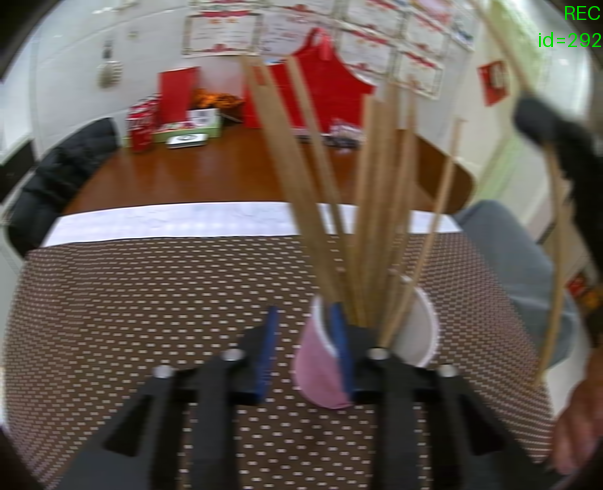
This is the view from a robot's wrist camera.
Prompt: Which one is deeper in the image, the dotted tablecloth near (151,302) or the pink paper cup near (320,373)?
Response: The dotted tablecloth.

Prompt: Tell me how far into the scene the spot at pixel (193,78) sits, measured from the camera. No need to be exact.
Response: 0.54 m.

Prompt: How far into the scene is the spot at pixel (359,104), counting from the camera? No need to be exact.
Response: 0.64 m.

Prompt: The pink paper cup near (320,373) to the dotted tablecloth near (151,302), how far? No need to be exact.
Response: 0.19 m.

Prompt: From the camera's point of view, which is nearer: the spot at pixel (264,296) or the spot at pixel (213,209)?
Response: The spot at pixel (264,296).

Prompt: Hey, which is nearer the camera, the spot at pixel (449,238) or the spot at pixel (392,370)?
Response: The spot at pixel (392,370).

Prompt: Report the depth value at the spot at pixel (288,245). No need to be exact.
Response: 0.30 m.

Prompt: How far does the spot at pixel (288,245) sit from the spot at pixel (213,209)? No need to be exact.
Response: 0.13 m.

